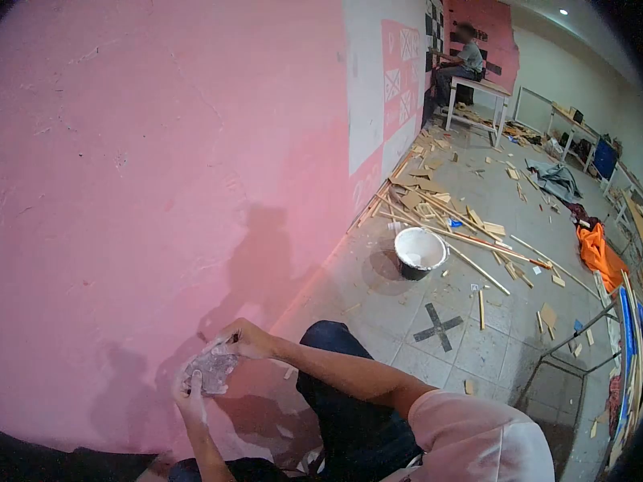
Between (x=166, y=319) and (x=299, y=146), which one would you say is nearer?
(x=166, y=319)

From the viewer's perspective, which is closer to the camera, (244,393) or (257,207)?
(257,207)

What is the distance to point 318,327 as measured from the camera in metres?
0.551

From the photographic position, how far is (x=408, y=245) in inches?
54.49

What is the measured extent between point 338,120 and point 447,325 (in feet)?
3.861

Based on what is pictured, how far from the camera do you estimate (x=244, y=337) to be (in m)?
0.435

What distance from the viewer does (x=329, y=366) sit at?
1.358ft

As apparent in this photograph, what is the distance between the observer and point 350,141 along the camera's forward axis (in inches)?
47.26

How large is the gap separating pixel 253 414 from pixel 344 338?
0.910 m

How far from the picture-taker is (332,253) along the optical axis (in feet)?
4.991

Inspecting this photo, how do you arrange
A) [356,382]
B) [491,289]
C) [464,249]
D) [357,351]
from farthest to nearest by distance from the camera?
1. [464,249]
2. [491,289]
3. [357,351]
4. [356,382]

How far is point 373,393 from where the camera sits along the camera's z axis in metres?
0.381

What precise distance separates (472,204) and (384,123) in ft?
3.352

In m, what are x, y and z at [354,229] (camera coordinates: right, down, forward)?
(0.222, -0.081, 1.661)

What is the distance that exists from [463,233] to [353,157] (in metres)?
0.992

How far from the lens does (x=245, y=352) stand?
1.397ft

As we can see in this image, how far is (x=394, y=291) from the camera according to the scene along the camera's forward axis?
4.355 feet

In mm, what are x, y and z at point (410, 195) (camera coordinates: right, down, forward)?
(717, -365, 1859)

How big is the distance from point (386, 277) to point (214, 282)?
0.993m

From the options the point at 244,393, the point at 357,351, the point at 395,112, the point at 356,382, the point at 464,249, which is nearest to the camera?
the point at 356,382

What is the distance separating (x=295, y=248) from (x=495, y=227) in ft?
5.221

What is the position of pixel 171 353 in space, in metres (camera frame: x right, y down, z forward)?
(-0.483, 0.367, 0.631)

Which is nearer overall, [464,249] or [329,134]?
[329,134]
